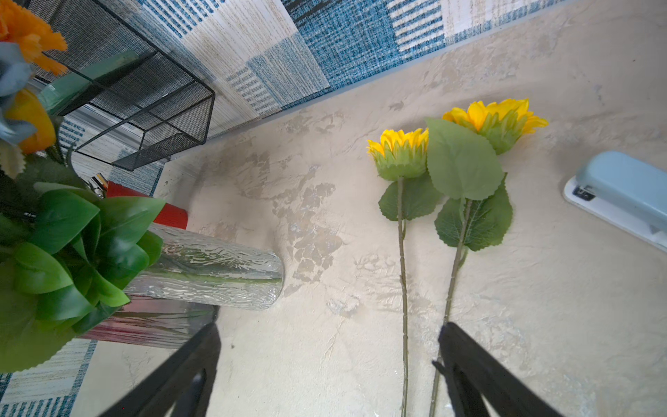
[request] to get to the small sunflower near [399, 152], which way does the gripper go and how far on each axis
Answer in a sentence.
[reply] I can touch the small sunflower near [399, 152] with my fingertips by moving 77 mm to the right, 20 mm up and 202 mm forward.
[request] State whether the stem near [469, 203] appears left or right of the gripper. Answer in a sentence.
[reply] From the hand's current position, the stem near [469, 203] is to the right.
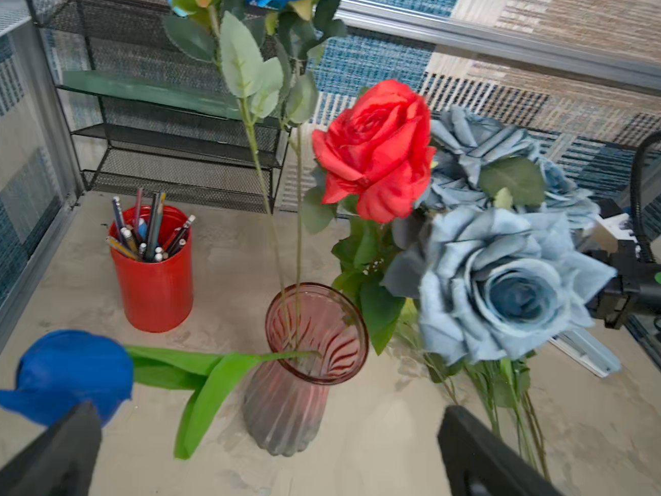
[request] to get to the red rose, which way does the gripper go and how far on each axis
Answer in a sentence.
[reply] I can touch the red rose with my fingertips by moving 62 mm to the right, 28 mm up and 159 mm forward.
